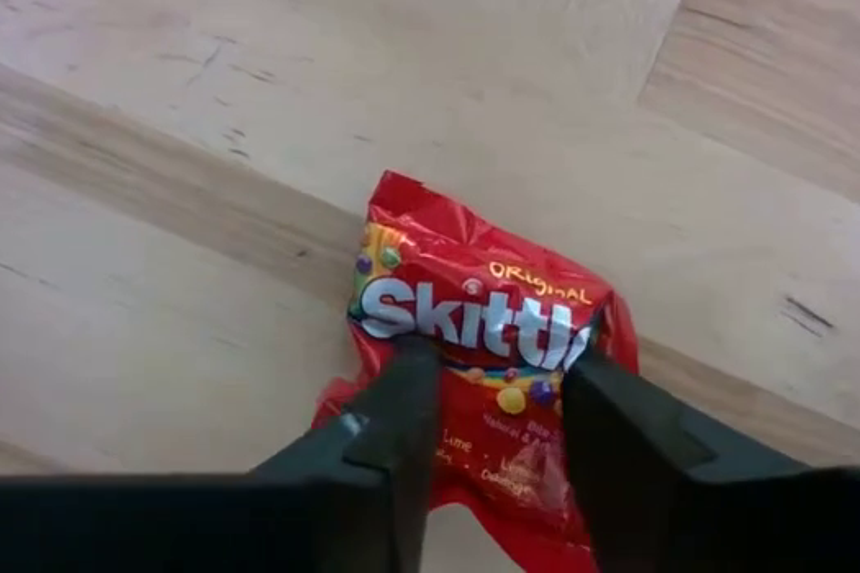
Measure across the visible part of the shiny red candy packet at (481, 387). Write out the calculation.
Actual size ~ 4.6 cm
Endpoints: (434, 478), (551, 252)
Apparent size = sqrt((551 - 434)**2 + (478 - 252)**2) = 254 px
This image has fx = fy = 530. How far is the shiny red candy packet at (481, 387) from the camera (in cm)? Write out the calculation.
Distance = focal length * actual size / apparent size = 530 * 4.6 / 254 = 9.6 cm
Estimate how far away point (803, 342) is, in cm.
11.2
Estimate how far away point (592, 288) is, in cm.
9.2
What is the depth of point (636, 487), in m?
0.069
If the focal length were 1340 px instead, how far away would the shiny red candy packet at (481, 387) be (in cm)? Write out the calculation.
Distance = focal length * actual size / apparent size = 1340 * 4.6 / 254 = 24.3 cm
